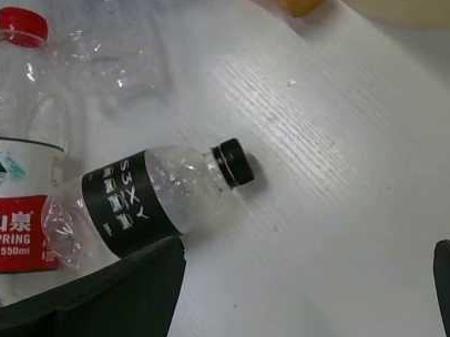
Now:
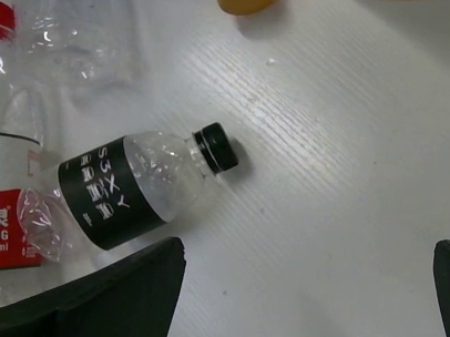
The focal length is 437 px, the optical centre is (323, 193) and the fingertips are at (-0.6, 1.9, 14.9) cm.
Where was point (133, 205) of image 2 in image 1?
[152, 217]
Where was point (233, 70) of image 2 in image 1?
[255, 89]
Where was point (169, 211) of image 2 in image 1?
[185, 223]
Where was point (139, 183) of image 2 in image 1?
[158, 196]
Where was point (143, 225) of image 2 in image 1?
[160, 236]
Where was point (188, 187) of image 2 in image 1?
[205, 201]
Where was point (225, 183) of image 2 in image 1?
[241, 198]
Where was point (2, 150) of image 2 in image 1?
[29, 156]
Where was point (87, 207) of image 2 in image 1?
[107, 218]
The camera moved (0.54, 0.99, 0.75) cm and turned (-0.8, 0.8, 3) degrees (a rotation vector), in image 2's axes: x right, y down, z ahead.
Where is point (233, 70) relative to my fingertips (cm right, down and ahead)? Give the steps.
In image 1: (255, 89)
Lens distortion: small
Without the rotation = (255, 89) rotated by (0.8, -0.8, -3) degrees = (243, 86)
Parallax in y = 86 - 70 = 16 px
Pixels from centre = 86 - 193 = -107 px
Depth = (focal length * move down - pixels from centre * move ahead) / parallax = (437 * 0.99 - (-107) * 0.75) / 16 = (432.63 - (-80.25)) / 16 = 512.88 / 16 = 32.1 cm
Right of the camera = (x - centre x) * depth / focal length = (233 - 323) * 32.1 / 437 = -6.6 cm
Down from the camera = (y - centre y) * depth / focal length = (70 - 193) * 32.1 / 437 = -9.0 cm
From the fingertips = (right, down, depth) - fingertips = (-6.6, -9.0, 32.1) - (-0.6, 1.9, 14.9) = (-6.0, -10.9, 17.2) cm
Between the fingers? no
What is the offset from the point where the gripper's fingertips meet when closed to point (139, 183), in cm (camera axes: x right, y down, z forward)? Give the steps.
In image 1: (158, 196)
Lens distortion: small
Without the rotation = (158, 196) rotated by (0.8, -0.8, -3) degrees = (151, 199)
Parallax in y = 199 - 183 = 16 px
Pixels from centre = 199 - 193 = 6 px
Depth = (focal length * move down - pixels from centre * move ahead) / parallax = (437 * 0.99 - 6 * 0.75) / 16 = (432.63 - 4.5) / 16 = 428.13 / 16 = 26.8 cm
Right of the camera = (x - centre x) * depth / focal length = (139 - 323) * 26.8 / 437 = -11.3 cm
Down from the camera = (y - centre y) * depth / focal length = (183 - 193) * 26.8 / 437 = -0.6 cm
From the fingertips = (right, down, depth) - fingertips = (-11.3, -0.6, 26.8) - (-0.6, 1.9, 14.9) = (-10.7, -2.5, 11.9) cm
Between the fingers? no
